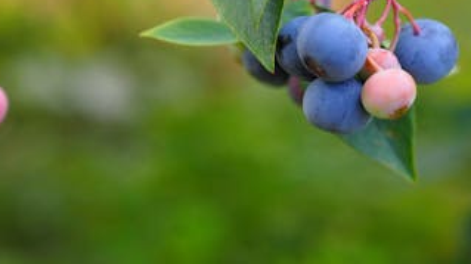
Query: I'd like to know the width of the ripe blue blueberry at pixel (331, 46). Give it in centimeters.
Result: Approx. 1.3 cm
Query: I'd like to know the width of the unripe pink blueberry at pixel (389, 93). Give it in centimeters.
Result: Approx. 1.1 cm
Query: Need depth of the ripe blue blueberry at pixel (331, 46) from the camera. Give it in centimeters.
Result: Approx. 29.2 cm
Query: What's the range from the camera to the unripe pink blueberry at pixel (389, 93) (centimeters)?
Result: Approx. 29.5 cm
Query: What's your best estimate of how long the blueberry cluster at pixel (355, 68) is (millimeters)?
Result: Approx. 41 mm
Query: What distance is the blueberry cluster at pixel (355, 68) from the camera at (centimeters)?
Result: Approx. 29.8 cm
